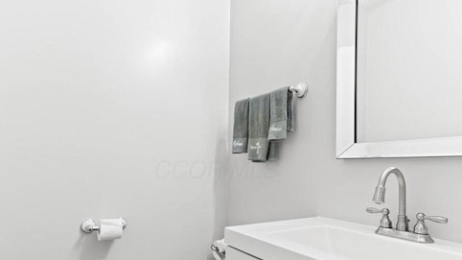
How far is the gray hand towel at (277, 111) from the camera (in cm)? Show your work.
Edges: (280, 88), (277, 140)
Physical size ≈ 24.9 cm
Apparent size = √((280 - 277)² + (140 - 88)²) = 52 px
Focal length ≈ 310 px
Depth = focal length × physical size / apparent size = 310 × 24.9 / 52 = 148.4 cm
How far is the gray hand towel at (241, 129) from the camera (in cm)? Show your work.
Edges: (242, 99), (239, 153)
Physical size ≈ 30.4 cm
Apparent size = √((242 - 239)² + (153 - 99)²) = 54 px
Depth = focal length × physical size / apparent size = 310 × 30.4 / 54 = 174.5 cm
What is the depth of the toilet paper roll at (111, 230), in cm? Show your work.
Edges: (98, 227), (125, 227)
Physical size ≈ 13.4 cm
Apparent size = 125 - 98 = 27 px
Depth = focal length × physical size / apparent size = 310 × 13.4 / 27 = 153.9 cm
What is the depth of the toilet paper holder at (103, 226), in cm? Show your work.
Edges: (80, 227), (125, 227)
Physical size ≈ 22.8 cm
Apparent size = 125 - 80 = 45 px
Depth = focal length × physical size / apparent size = 310 × 22.8 / 45 = 157.1 cm
